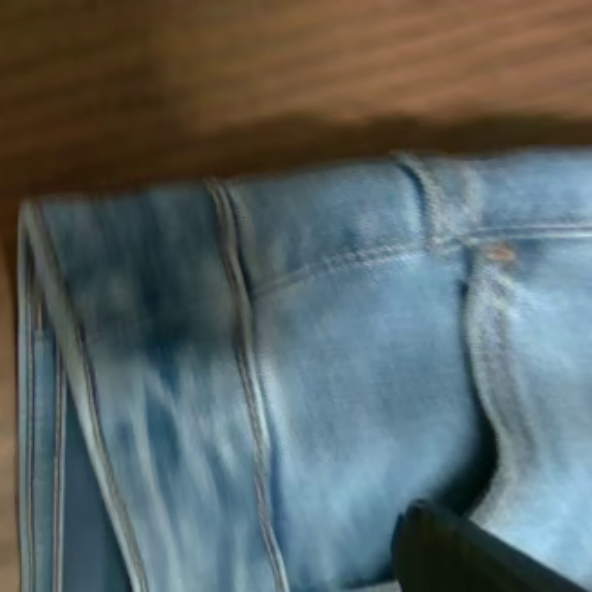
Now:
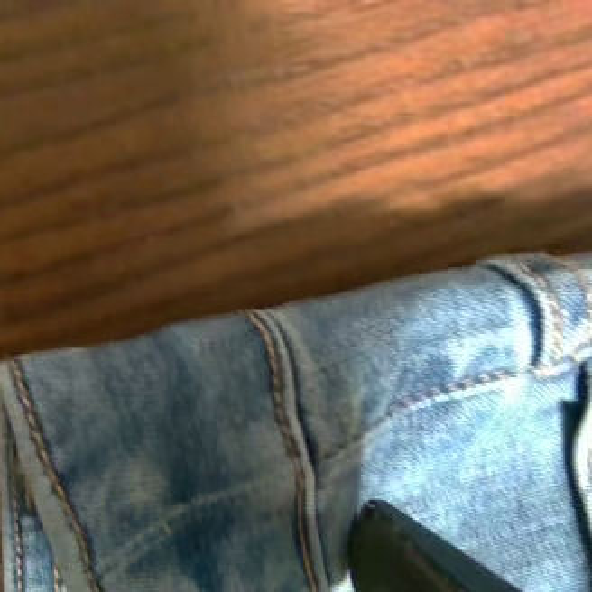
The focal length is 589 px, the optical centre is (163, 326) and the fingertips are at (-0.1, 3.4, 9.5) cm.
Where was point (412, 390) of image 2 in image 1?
[330, 253]
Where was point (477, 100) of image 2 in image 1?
[398, 41]
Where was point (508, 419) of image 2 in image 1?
[410, 286]
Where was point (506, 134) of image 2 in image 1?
[421, 70]
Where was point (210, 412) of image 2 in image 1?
[174, 255]
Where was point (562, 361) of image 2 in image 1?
[452, 244]
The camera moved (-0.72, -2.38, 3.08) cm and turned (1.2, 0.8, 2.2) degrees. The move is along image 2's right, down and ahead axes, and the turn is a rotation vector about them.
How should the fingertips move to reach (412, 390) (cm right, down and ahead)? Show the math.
In image 1: (330, 253)
Lens distortion: small
Without the rotation = (330, 253) rotated by (-1.2, -0.8, -2.2) degrees = (318, 260)
Shift in y = 260 - 390 = -130 px
Pixels from centre = 260 - 326 = -66 px
Depth = (focal length × move down - pixels from centre × move ahead) / shift = (589 × (-2.38) - (-66) × 3.08) / (-130) = (-1401.82 - (-203.28)) / (-130) = -1198.54 / (-130) = 9.2 cm
Right of the camera = (x - centre x) × depth / focal length = (412 - 163) × 9.2 / 589 = 3.9 cm
Down from the camera = (y - centre y) × depth / focal length = (390 - 326) × 9.2 / 589 = 1.0 cm
From the fingertips = (right, down, depth) - fingertips = (3.9, 1.0, 9.2) - (-0.1, 3.4, 9.5) = (4.0, -2.4, -0.3) cm
Would the fingertips close on that exact spot? no
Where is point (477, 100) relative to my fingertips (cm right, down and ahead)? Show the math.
In image 1: (398, 41)
Lens distortion: small
Without the rotation = (398, 41) rotated by (-1.2, -0.8, -2.2) degrees = (376, 49)
Shift in x = 376 - 477 = -101 px
Pixels from centre = 376 - 163 = 213 px
Depth = (focal length × move right - pixels from centre × move ahead) / shift = (589 × (-0.72) - 213 × 3.08) / (-101) = (-424.08 - 656.04) / (-101) = -1080.12 / (-101) = 10.7 cm
Right of the camera = (x - centre x) × depth / focal length = (477 - 163) × 10.7 / 589 = 5.7 cm
Down from the camera = (y - centre y) × depth / focal length = (100 - 326) × 10.7 / 589 = -4.1 cm
From the fingertips = (right, down, depth) - fingertips = (5.7, -4.1, 10.7) - (-0.1, 3.4, 9.5) = (5.8, -7.5, 1.2) cm
Would the fingertips close on that exact spot? no
